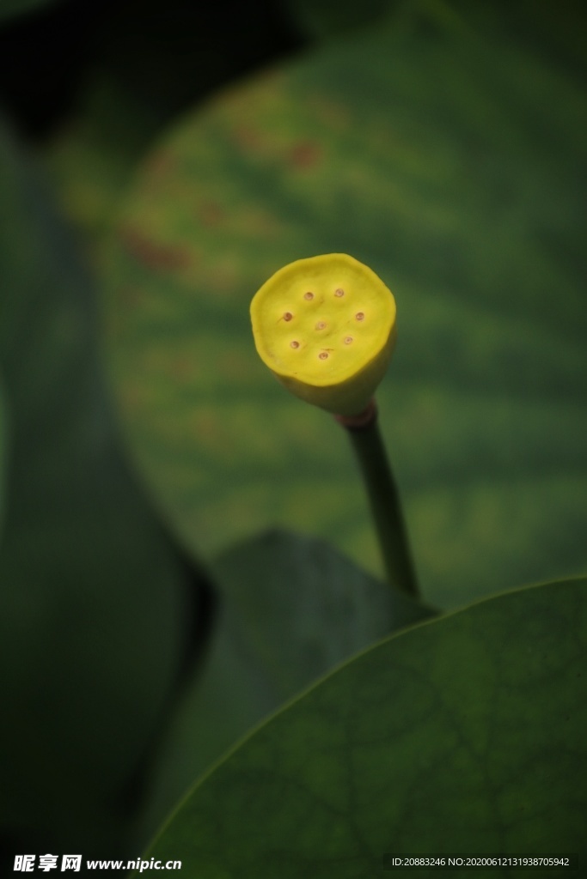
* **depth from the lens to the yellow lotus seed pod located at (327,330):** 0.30 metres
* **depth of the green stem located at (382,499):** 0.33 metres
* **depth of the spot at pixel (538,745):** 0.32 metres
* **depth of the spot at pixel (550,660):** 0.32 metres
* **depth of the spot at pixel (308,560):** 0.41 metres
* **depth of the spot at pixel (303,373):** 0.29 metres
